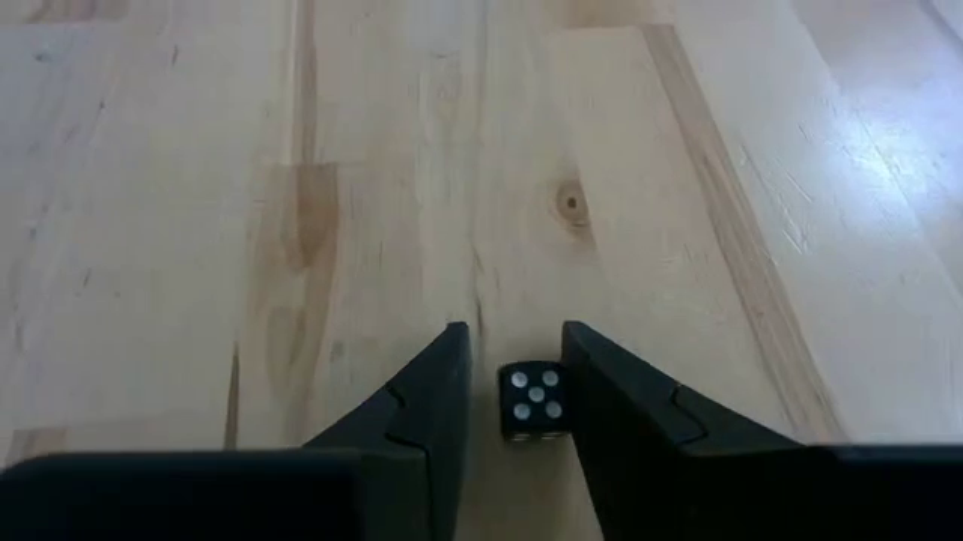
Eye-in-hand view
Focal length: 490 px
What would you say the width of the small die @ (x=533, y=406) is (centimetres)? 1.3 centimetres
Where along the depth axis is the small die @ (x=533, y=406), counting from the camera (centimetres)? 9.8 centimetres
